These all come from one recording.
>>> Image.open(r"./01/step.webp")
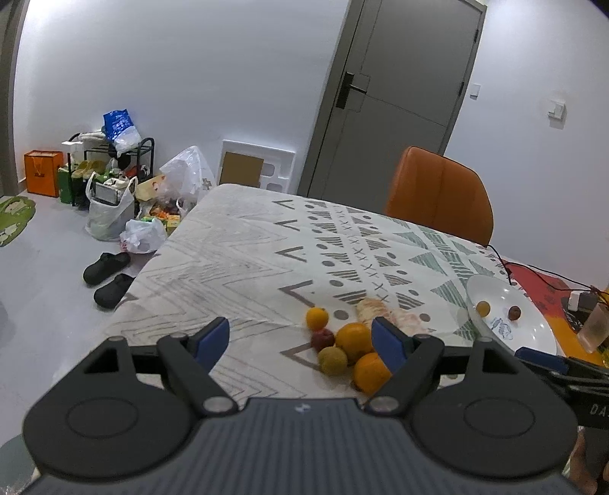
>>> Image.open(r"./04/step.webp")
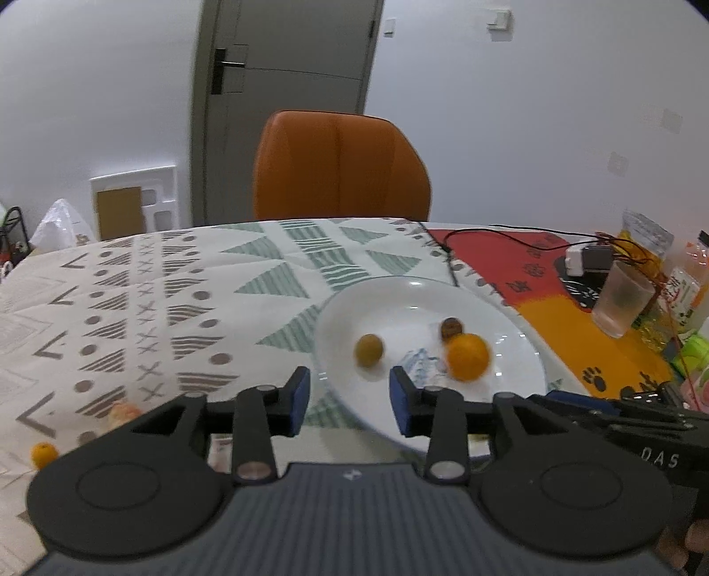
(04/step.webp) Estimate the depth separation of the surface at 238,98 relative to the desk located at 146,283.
Around 959 millimeters deeper.

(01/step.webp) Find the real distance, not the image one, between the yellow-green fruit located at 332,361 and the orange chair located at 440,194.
About 832 millimeters.

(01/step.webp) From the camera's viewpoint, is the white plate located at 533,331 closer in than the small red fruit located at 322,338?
Nope

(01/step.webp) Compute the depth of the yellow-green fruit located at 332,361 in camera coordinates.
It's about 239 millimeters away.

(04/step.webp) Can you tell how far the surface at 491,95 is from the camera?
865 millimeters or so.

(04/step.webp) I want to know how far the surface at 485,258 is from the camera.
522 millimeters.

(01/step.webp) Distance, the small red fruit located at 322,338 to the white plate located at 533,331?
Around 393 millimeters.

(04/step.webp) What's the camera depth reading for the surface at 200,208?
Depth: 1502 millimeters.

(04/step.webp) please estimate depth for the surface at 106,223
It's about 1237 millimeters away.

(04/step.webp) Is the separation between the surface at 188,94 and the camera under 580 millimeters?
Nope

